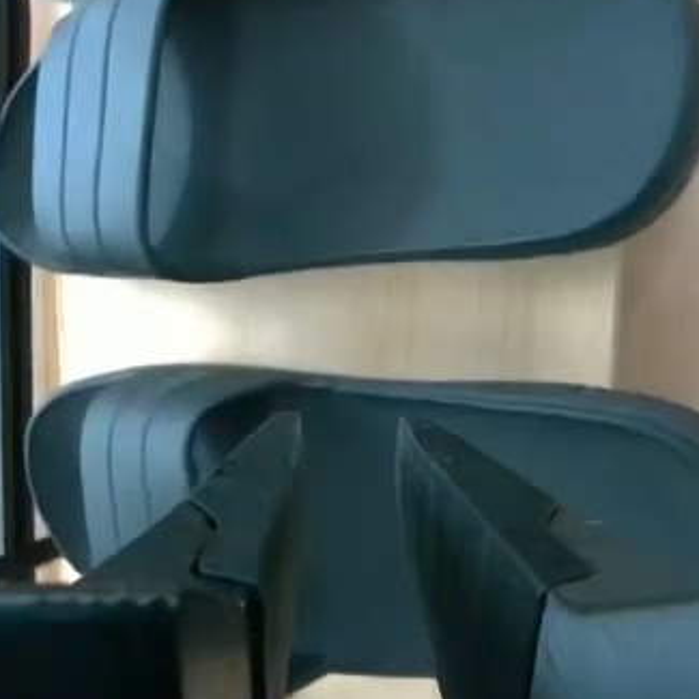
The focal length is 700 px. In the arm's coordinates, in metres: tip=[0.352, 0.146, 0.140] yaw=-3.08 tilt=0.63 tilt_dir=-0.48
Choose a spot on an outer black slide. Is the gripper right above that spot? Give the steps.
Outer black slide: at (362, 500)
Spot straight below the gripper: (494, 396)
Offset right in the image ≈ -0.038 m
Offset up in the image ≈ -0.032 m
Image right, in the arm's axes = (cos(yaw), sin(yaw)) = (cos(-3.08), sin(-3.08)) = (-0.998, -0.062)
Image up, in the arm's axes = (-sin(yaw), cos(yaw)) = (0.062, -0.998)
Move = offset right × image right + offset up × image up = -0.038 × (-0.998, -0.062) + (-0.032) × (0.062, -0.998) = (0.036, 0.034) m
Target = tip + move = (0.352, 0.146) + (0.036, 0.034) = (0.388, 0.180) m
Length of the move = √(0.036² + 0.034²) = 0.050 m
Lined up (within 0.02 m)? 0.050 ≥ 0.02, so no
